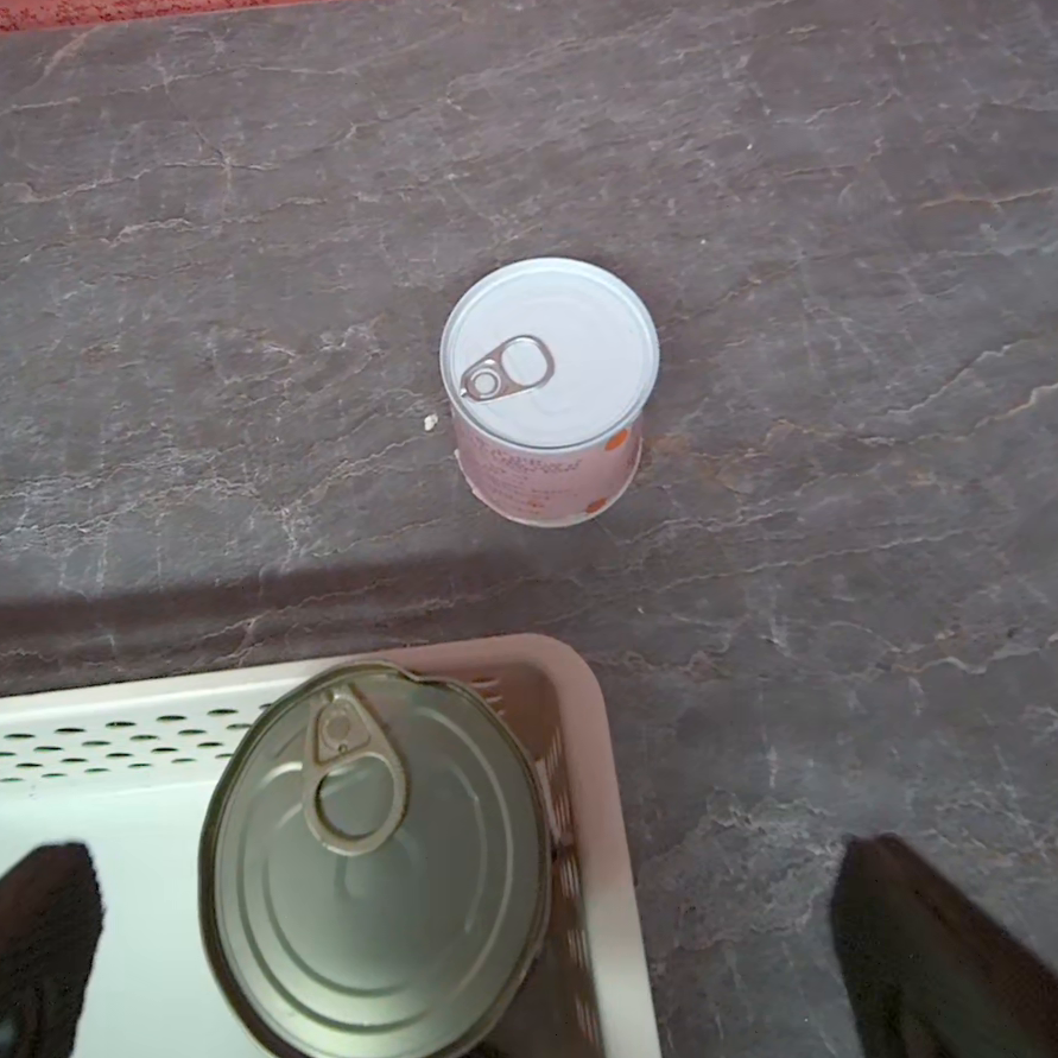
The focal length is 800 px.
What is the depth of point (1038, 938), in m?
0.237
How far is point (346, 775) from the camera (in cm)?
17.4
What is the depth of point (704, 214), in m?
0.377
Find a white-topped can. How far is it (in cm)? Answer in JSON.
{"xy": [550, 334], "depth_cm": 28.2}
